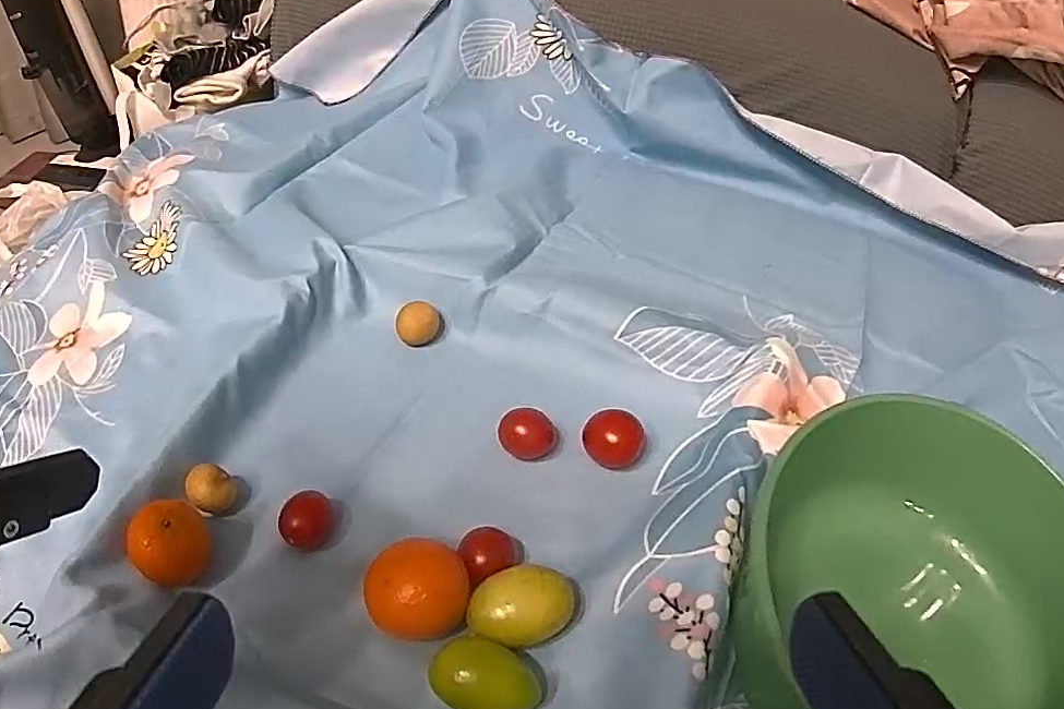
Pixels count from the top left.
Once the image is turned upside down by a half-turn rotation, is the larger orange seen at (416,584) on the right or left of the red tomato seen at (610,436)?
right
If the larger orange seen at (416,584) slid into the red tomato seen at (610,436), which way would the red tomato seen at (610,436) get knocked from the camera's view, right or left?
right
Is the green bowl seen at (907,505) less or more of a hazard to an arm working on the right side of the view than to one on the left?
more
